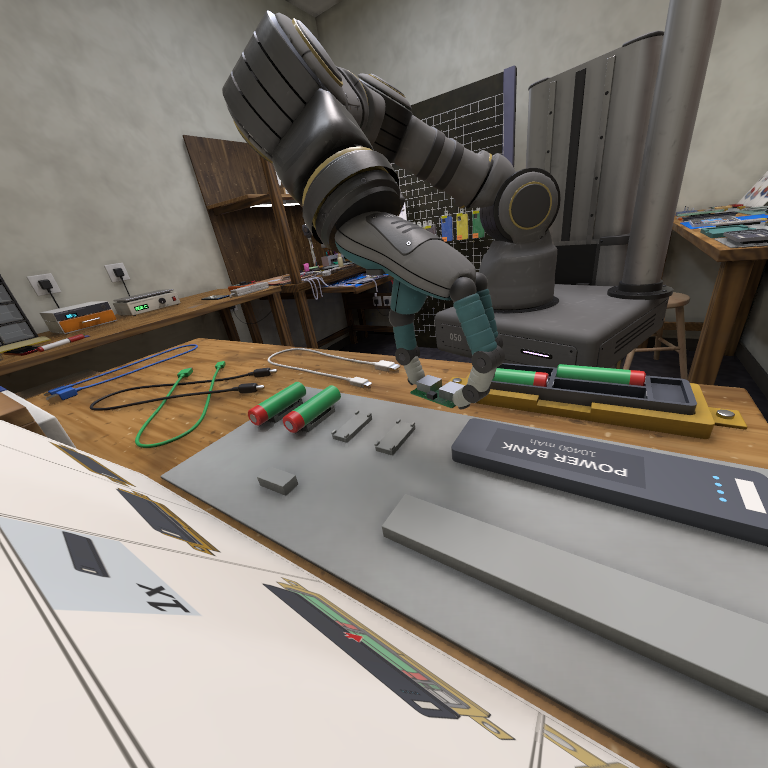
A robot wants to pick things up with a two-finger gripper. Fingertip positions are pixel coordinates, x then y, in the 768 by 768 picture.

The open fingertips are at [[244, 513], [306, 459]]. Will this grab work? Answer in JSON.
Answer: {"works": true}

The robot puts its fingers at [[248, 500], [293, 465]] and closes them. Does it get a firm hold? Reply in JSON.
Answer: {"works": true}

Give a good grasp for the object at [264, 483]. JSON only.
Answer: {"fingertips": [[260, 501], [295, 469]]}

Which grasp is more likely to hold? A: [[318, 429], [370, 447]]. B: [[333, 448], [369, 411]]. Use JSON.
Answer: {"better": "B", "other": "blocked"}

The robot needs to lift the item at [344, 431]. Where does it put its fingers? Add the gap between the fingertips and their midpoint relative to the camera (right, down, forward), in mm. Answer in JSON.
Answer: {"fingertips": [[321, 454], [380, 407]], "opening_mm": 81, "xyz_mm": [-28, 41, 300]}

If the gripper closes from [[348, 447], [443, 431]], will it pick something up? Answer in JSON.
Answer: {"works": false, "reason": "slips"}

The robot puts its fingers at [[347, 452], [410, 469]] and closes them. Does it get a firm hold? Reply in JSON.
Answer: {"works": false, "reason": "misses"}

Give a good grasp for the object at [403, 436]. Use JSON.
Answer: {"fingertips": [[385, 471], [404, 413]]}

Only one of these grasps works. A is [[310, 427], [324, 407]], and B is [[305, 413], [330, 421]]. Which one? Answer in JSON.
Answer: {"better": "B", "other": "too_narrow"}

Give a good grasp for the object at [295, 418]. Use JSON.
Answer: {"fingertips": [[276, 439], [351, 398]]}

